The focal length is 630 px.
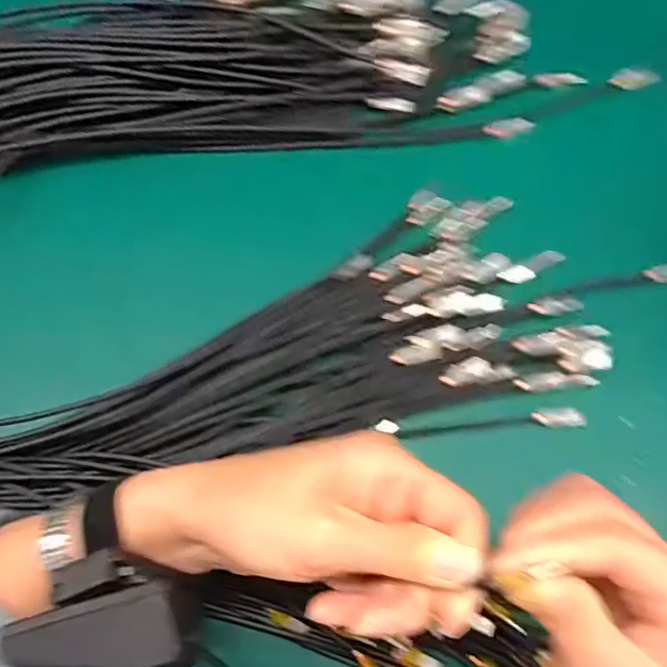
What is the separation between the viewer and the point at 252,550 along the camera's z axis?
0.713 feet

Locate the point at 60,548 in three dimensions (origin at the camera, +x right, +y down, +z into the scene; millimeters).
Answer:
(-112, 89, 243)

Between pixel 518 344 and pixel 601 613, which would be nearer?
pixel 601 613

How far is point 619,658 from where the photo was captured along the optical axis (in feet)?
0.644

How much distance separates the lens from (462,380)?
0.356m

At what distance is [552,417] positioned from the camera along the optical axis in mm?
359

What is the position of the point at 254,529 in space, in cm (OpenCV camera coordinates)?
(-2.9, 7.2, 21.8)

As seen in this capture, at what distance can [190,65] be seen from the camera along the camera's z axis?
16.82 inches

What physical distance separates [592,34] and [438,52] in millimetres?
152

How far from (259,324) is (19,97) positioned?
0.219m

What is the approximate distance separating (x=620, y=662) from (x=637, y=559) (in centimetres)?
3.4

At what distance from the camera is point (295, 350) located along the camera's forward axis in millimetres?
364

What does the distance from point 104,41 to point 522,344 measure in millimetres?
328

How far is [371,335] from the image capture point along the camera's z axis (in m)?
0.364

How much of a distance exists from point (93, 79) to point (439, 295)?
10.30 inches

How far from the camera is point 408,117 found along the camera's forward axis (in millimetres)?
431

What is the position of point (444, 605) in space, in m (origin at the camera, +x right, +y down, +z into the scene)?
(0.037, 0.094, 0.205)

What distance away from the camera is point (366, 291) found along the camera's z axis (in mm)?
373

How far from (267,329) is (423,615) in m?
0.200
